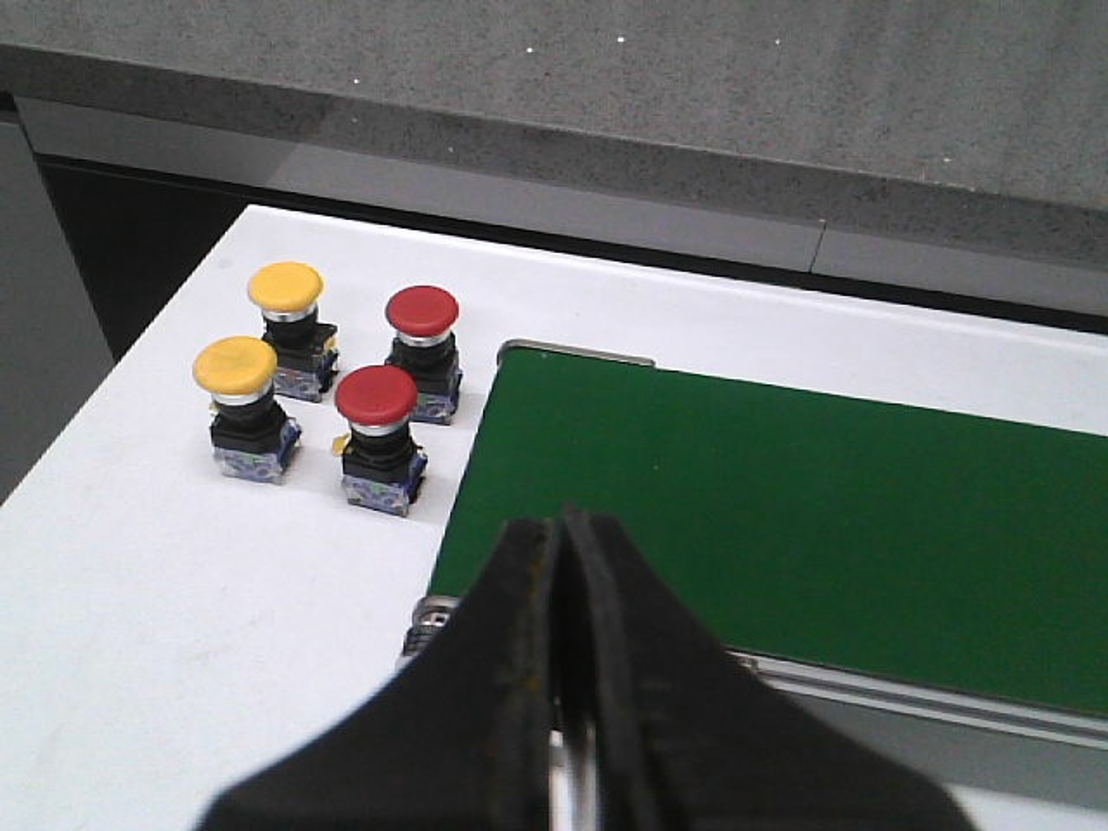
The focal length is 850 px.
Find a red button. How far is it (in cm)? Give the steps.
Position in the image: (421, 310)
Endpoints: (386, 311), (457, 311)
Size in pixels = 457 − 386 = 71 px
True size ≈ 3.7 cm
Depth = focal length × true size ÷ size in pixels = 850 × 3.7 ÷ 71 = 44.3 cm
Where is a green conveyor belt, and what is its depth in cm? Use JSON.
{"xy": [906, 544], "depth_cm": 36.3}
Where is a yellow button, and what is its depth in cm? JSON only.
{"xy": [236, 364], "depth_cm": 40.7}
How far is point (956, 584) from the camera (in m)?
0.350
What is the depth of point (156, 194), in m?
0.663
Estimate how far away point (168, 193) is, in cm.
65.9
